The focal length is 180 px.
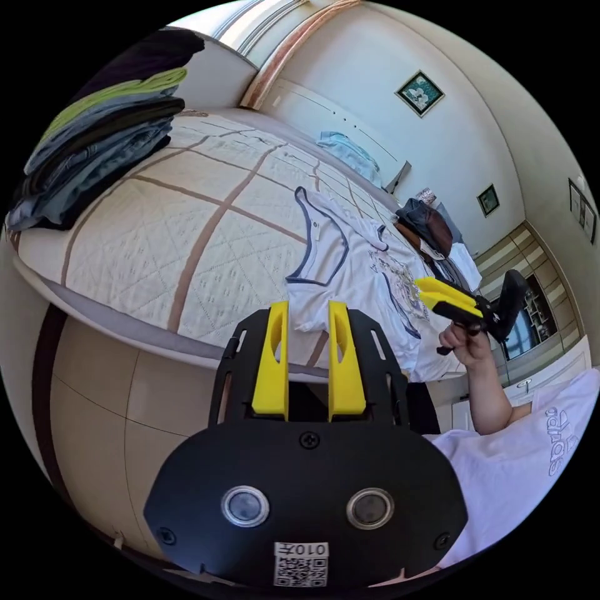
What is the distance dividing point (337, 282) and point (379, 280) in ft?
0.40

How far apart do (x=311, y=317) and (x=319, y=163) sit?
839mm

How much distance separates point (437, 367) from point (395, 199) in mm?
2216

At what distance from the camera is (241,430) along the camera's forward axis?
48mm

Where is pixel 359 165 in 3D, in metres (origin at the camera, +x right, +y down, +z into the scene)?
(0.537, -1.333, 1.285)

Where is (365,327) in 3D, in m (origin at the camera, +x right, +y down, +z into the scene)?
(0.036, 0.012, 0.097)

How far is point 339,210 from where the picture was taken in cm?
38.4

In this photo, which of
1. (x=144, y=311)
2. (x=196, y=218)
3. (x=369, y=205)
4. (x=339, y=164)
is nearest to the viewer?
(x=144, y=311)

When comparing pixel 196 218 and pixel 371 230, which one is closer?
pixel 196 218

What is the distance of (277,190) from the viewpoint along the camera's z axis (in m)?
0.32

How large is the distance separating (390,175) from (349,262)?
221.5 centimetres

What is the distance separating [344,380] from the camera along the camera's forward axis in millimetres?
71

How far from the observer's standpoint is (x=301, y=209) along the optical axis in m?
0.33

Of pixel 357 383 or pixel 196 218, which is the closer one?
pixel 357 383

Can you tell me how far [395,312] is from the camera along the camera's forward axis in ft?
1.06

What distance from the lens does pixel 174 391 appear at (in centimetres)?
52.1

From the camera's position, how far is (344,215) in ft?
1.28

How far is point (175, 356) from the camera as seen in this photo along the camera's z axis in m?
0.21

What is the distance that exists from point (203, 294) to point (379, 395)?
190 mm

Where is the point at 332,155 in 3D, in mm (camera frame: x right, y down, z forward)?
(251, -1263, 1128)

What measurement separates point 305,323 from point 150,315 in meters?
0.19

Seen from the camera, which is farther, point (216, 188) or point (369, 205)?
point (369, 205)

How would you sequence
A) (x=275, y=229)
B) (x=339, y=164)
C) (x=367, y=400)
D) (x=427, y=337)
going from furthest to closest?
(x=339, y=164) > (x=427, y=337) > (x=275, y=229) > (x=367, y=400)
